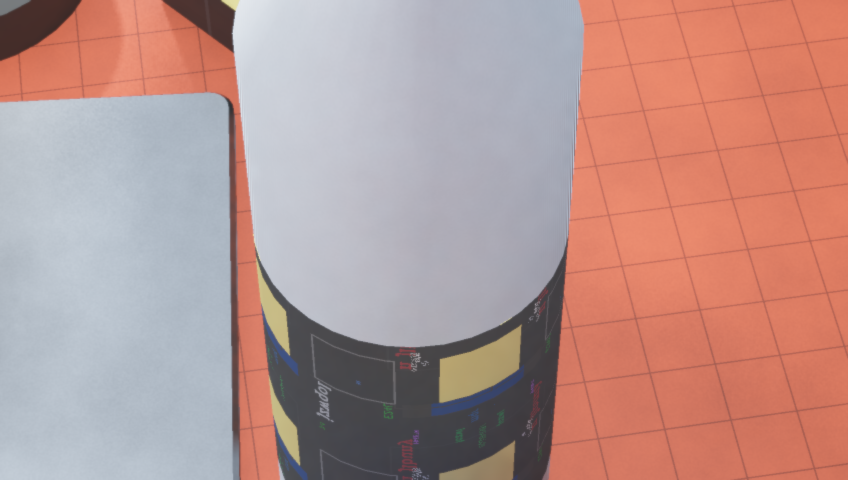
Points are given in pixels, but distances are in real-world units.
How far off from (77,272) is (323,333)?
206 millimetres

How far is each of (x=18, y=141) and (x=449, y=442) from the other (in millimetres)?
258

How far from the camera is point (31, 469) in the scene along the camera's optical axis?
746 mm

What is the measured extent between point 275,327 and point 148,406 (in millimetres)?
139

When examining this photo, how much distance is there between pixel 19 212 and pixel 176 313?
0.073 metres

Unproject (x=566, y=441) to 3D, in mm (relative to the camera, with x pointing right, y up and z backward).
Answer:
(48, -68, -767)

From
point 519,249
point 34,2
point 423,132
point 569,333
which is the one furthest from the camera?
point 34,2

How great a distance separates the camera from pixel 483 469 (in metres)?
0.665

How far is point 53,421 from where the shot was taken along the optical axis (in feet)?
2.483

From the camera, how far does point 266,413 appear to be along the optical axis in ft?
2.539

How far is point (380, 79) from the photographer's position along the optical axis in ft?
1.746

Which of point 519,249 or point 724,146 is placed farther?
point 724,146

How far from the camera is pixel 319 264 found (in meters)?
0.585

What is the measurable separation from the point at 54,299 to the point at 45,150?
0.220 ft

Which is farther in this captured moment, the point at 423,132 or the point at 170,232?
the point at 170,232

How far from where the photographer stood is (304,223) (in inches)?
22.61

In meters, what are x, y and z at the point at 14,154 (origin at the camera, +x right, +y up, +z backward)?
(-0.149, 0.031, -0.825)

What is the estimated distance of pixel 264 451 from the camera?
0.765 metres

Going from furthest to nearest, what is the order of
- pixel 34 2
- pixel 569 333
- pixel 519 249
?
pixel 34 2 > pixel 569 333 > pixel 519 249

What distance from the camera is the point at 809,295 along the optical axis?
80.2 cm

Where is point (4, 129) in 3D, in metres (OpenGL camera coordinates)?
(-0.154, 0.041, -0.832)

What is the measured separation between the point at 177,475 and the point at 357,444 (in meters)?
0.115
